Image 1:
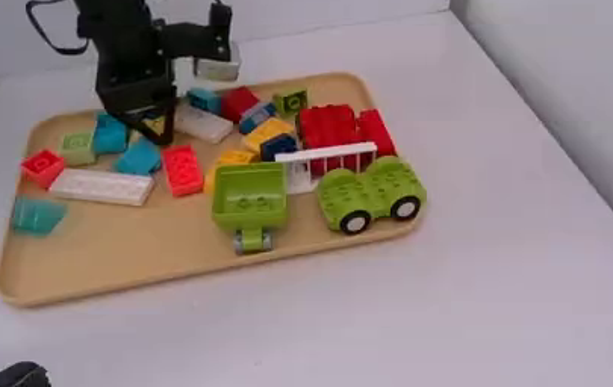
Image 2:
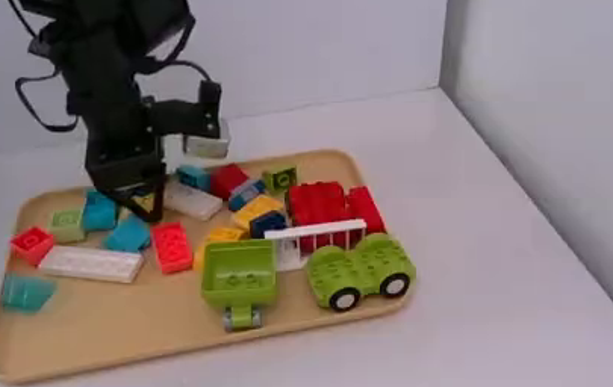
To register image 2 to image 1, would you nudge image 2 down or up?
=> Up.
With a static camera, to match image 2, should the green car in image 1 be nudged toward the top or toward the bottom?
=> Toward the bottom.
